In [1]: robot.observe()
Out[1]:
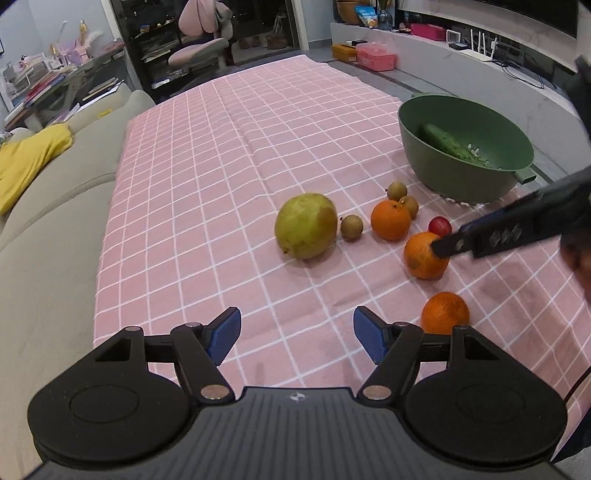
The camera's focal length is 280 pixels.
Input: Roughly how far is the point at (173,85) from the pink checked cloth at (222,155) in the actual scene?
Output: 2.355 m
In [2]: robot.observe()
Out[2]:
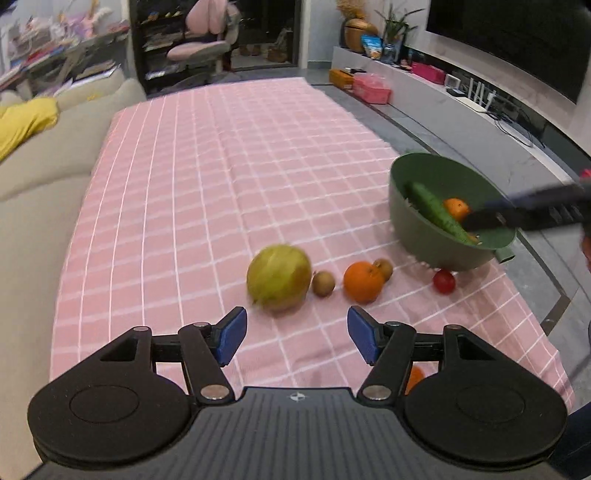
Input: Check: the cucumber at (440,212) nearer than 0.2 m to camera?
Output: no
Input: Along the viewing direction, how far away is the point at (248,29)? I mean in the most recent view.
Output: 2.973 m
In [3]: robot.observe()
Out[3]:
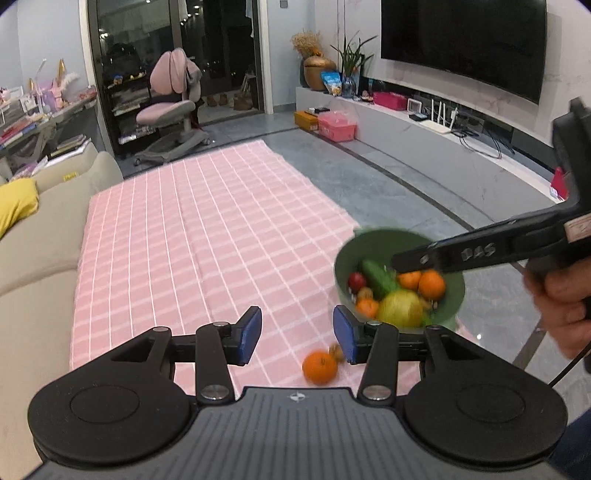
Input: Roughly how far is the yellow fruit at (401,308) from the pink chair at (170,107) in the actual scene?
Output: 2.083 m
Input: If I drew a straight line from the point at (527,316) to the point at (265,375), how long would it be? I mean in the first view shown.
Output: 0.277 m
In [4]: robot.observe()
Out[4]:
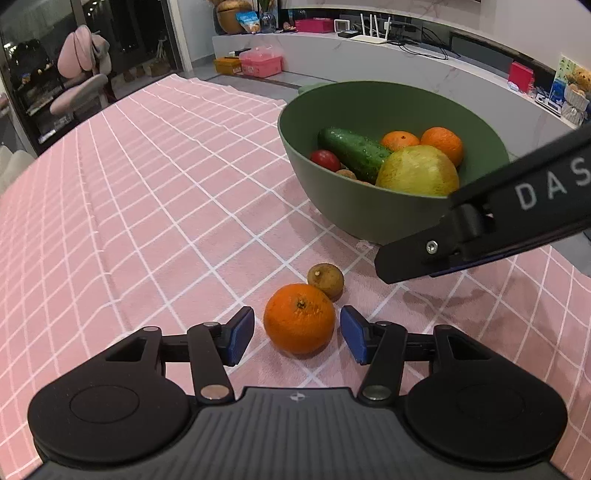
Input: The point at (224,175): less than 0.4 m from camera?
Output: yes
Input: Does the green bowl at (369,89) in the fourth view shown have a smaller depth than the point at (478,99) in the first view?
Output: yes
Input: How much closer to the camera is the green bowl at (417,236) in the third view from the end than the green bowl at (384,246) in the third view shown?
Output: 0.143 m
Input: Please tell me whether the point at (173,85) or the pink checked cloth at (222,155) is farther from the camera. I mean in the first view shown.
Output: the point at (173,85)
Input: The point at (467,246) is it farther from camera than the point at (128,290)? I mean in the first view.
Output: no
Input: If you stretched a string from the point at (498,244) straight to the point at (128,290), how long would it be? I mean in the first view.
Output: 0.391 m
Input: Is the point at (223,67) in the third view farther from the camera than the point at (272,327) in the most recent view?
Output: yes
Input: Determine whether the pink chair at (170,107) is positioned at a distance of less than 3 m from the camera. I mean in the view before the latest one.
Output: yes
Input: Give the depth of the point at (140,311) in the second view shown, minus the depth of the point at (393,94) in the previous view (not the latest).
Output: -1.521 m
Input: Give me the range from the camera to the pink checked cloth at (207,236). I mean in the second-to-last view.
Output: 0.564 m
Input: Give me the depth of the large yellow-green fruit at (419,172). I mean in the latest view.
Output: 0.161 m
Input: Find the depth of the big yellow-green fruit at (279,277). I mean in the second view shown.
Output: 0.256 m
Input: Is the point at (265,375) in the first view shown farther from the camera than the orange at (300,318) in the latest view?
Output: yes
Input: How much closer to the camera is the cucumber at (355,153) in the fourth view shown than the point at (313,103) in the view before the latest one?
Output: 2.181 m
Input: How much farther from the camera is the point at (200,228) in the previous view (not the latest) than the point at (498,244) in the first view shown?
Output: 0.454 m
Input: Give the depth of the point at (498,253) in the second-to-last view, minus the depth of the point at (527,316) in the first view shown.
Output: -0.095 m
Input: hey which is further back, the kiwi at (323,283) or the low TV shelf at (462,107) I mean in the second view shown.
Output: the low TV shelf
